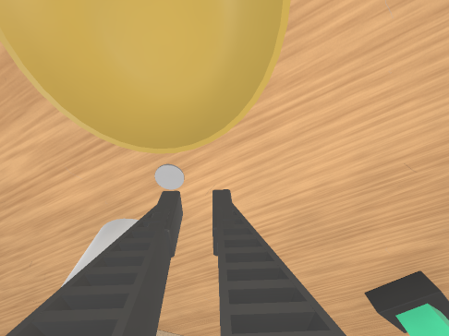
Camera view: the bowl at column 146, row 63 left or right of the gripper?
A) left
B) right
A)
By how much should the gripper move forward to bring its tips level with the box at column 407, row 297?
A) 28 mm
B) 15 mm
A)
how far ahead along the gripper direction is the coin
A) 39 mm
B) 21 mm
A)
